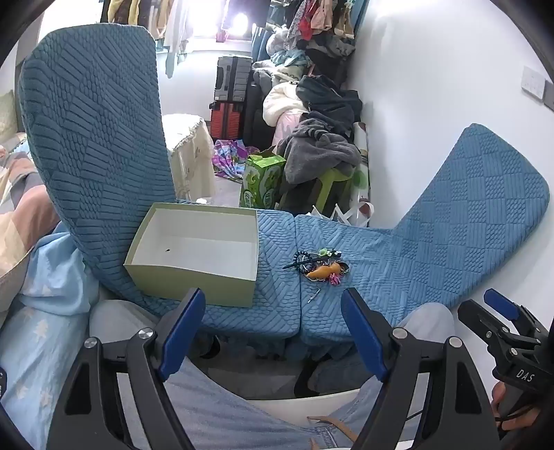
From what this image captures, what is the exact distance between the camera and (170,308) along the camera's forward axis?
0.377 metres

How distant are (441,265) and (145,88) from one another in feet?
2.743

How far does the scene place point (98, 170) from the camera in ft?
0.806

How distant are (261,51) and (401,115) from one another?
1465mm

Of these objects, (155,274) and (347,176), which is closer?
(155,274)

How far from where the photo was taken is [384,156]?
0.885m

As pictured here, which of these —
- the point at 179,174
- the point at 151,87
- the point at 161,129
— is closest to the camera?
the point at 151,87

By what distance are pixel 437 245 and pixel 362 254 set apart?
0.236 m

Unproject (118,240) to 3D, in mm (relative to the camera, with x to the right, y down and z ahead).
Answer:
(-286, 15, 322)

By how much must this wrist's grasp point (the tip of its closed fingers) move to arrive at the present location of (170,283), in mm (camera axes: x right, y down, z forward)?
(-186, 57, 219)

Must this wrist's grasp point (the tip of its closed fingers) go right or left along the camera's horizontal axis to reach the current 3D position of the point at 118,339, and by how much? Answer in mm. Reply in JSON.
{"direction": "left", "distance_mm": 221}

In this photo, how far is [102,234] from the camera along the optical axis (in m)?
0.271

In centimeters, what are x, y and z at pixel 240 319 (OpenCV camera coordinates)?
(-6.4, 17.0, 39.3)

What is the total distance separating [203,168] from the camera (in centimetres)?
94.8

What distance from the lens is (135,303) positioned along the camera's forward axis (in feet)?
1.135

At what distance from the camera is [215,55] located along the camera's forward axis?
1.541 m

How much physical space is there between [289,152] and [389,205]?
547 mm

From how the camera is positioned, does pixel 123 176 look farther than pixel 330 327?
No

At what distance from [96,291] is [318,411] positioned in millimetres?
452

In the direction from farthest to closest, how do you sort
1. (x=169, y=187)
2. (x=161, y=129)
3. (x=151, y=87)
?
(x=169, y=187) → (x=161, y=129) → (x=151, y=87)

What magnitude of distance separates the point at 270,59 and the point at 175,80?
1091 mm

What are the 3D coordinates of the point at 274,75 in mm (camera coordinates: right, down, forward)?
(8, -1164, 1268)

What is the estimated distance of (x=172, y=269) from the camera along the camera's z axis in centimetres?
32.6

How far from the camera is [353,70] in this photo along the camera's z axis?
3.829 ft

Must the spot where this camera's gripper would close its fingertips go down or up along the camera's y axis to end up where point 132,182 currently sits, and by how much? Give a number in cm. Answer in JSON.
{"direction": "up", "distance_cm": 13.6}

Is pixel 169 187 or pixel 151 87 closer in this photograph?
pixel 151 87

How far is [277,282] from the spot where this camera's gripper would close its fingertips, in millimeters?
343
